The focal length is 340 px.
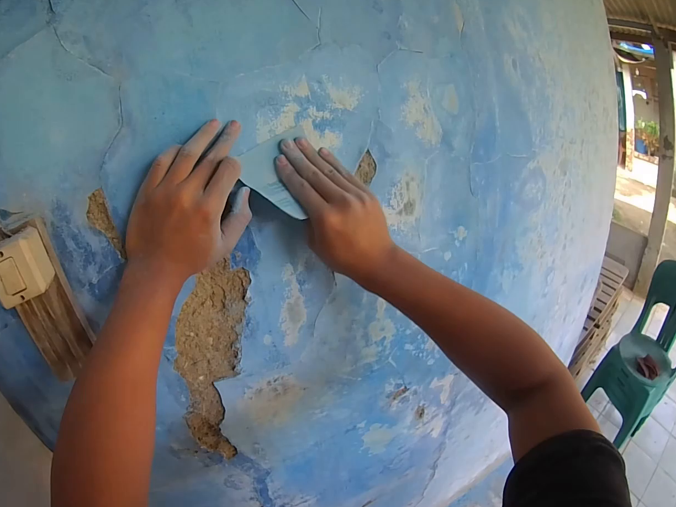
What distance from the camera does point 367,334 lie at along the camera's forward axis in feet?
1.66

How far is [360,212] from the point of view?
33.6 cm

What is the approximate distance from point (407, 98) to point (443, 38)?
12.4 cm

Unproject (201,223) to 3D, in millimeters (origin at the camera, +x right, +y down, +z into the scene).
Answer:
(-117, -28, 277)

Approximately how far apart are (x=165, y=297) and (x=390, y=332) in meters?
0.36

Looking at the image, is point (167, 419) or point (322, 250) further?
point (167, 419)

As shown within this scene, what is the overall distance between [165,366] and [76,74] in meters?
0.35

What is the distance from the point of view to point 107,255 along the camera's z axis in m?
0.29

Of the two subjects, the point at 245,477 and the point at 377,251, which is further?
the point at 245,477

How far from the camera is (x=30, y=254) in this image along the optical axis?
0.660 ft

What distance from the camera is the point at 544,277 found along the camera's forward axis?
2.538 feet

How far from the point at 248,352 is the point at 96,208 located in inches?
10.07

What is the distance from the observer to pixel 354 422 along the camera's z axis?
0.58 meters

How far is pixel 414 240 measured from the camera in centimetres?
48.5

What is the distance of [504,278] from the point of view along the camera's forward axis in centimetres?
65.0

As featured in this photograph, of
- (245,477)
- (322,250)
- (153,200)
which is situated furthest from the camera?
(245,477)

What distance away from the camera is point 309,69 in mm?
333

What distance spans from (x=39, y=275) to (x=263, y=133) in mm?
262

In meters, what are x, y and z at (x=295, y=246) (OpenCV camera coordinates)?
(-0.050, -0.009, 0.396)

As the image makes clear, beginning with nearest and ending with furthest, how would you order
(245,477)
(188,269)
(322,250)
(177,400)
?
1. (188,269)
2. (322,250)
3. (177,400)
4. (245,477)

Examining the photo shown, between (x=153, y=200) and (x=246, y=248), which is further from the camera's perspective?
(x=246, y=248)

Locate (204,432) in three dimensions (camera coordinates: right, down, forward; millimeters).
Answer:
(-189, 262, 419)

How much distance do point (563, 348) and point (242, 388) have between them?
129.9 cm
